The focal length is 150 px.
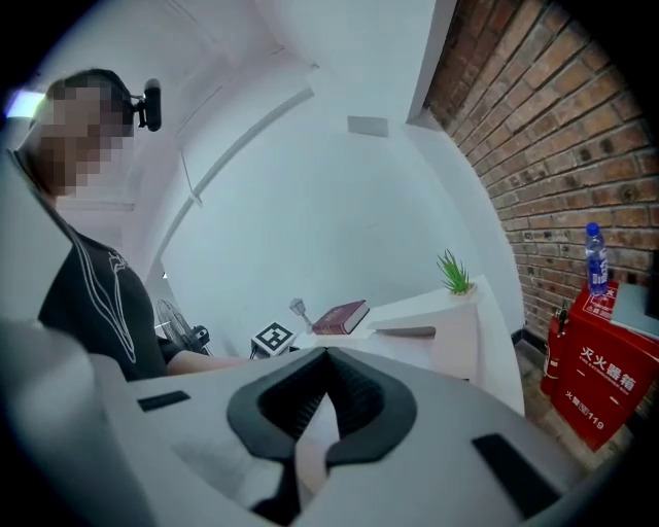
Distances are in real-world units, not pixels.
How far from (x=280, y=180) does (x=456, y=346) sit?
107.1 centimetres

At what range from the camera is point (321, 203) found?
2.782 feet

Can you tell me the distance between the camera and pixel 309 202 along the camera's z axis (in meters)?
0.860

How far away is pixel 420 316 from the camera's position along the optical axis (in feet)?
0.894

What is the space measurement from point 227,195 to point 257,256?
542 millimetres

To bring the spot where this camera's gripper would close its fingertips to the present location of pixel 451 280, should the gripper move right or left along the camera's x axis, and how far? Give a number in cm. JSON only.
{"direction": "right", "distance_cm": 26.9}

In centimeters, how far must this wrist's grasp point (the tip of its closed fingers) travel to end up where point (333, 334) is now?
48.5

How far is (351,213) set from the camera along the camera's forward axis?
0.822 meters

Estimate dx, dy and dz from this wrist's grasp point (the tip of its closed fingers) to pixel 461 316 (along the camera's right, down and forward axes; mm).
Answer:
(217, 29, 92)

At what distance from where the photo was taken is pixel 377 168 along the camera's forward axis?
762 millimetres

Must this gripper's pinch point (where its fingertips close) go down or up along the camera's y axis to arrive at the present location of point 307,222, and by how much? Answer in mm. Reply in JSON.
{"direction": "up", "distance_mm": 297}

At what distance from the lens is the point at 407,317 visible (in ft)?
0.986

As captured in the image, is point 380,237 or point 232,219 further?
point 232,219

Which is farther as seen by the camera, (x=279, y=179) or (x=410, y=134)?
(x=279, y=179)

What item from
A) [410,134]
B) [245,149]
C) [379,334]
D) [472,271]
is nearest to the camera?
[379,334]

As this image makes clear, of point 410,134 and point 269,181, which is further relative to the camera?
point 269,181

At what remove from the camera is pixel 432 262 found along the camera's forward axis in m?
0.753

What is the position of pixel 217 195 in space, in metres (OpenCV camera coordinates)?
(-0.862, -0.538, 0.985)

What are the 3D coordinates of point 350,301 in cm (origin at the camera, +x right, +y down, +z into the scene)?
(11.8, 20.8, 87.9)

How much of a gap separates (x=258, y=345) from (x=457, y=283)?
40.7 centimetres

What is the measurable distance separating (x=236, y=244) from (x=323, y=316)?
79.7cm

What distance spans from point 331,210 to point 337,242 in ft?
0.602

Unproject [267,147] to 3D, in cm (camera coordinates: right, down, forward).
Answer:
(-42.8, -80.0, 87.0)

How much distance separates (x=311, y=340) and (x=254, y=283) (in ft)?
1.978

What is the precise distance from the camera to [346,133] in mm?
766

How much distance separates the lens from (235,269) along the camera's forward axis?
1019 mm

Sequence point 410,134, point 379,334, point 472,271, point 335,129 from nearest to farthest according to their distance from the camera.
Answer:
point 379,334 → point 410,134 → point 472,271 → point 335,129
